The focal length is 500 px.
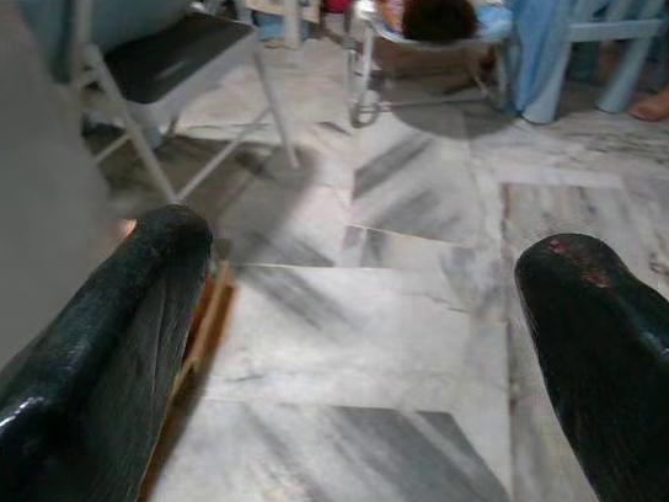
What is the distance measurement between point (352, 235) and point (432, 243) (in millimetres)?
182

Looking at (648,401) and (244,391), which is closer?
(648,401)

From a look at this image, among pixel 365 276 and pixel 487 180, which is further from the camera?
pixel 487 180

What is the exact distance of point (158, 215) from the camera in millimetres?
91

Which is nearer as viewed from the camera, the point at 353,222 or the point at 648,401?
the point at 648,401

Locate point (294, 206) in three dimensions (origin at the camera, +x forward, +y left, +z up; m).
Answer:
(1.210, 0.097, 0.110)

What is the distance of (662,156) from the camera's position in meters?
1.341

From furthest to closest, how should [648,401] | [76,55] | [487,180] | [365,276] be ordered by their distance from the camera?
[487,180], [365,276], [76,55], [648,401]

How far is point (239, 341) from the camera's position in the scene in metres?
0.959

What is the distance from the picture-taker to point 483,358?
0.935 meters

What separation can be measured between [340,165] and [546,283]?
1.247 metres

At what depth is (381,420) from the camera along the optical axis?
861 mm

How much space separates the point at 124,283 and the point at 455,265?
3.461ft

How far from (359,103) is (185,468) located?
105.9 centimetres

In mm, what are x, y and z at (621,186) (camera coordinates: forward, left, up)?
(1262, -731, 165)

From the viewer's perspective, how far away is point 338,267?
107.8cm

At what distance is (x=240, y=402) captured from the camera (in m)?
0.879

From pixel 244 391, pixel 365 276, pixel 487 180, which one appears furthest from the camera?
pixel 487 180

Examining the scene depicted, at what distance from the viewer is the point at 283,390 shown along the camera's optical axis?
0.895 meters

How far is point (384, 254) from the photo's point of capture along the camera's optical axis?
1105 millimetres

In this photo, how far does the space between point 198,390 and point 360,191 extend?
0.619 m

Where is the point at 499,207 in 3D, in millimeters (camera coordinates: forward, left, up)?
(1204, -401, 106)

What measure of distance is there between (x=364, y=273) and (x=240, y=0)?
0.646m
